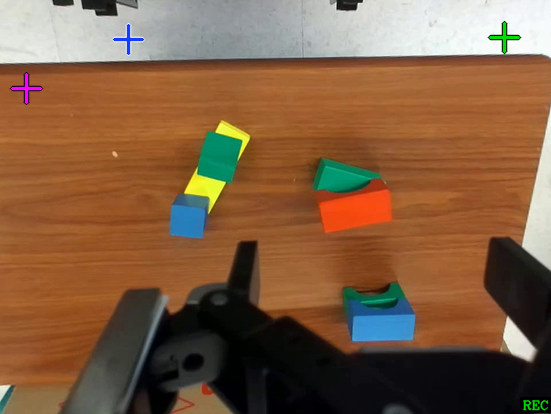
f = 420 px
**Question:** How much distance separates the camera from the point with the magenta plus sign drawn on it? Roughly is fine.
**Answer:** 377 mm

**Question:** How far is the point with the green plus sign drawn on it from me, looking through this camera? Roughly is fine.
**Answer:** 1132 mm

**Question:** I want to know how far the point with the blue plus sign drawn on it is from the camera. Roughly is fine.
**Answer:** 1151 mm

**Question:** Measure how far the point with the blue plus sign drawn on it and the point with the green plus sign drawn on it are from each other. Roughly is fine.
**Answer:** 1027 mm

